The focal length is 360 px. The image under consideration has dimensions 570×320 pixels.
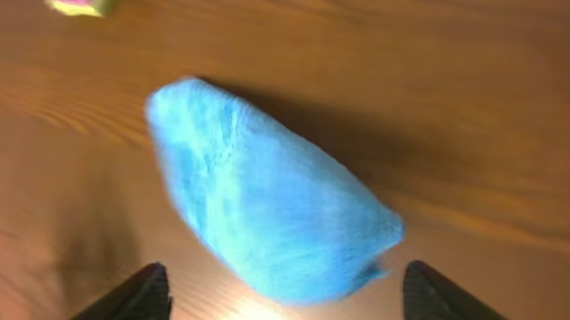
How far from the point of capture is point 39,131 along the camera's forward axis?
1.877 ft

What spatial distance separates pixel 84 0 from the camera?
52.6 cm

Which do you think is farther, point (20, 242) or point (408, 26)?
point (20, 242)

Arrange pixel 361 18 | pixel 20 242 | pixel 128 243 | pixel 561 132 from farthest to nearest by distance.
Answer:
1. pixel 20 242
2. pixel 128 243
3. pixel 361 18
4. pixel 561 132

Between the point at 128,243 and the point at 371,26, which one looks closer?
the point at 371,26

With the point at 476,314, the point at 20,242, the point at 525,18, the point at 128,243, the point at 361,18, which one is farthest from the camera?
the point at 20,242

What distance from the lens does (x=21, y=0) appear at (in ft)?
2.10

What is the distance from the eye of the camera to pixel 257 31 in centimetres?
45.6

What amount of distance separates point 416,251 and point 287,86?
0.23m

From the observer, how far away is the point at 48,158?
0.56 metres

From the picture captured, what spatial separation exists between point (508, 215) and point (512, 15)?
196 millimetres

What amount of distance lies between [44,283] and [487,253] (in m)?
0.58

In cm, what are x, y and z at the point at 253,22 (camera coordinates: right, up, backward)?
(-4.0, 17.5, -46.0)

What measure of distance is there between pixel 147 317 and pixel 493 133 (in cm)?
35.7

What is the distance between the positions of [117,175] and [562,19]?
543mm

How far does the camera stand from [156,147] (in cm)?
48.6

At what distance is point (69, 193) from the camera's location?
0.53 meters

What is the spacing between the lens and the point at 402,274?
35.8 cm

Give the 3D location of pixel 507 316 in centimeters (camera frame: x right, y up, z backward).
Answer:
(19.7, -13.9, -32.3)

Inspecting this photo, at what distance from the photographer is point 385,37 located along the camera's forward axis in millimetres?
397

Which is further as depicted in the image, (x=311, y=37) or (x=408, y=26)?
(x=311, y=37)

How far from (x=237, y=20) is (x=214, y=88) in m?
0.11

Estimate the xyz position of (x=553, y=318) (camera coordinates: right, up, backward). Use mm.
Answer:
(230, -136, -311)
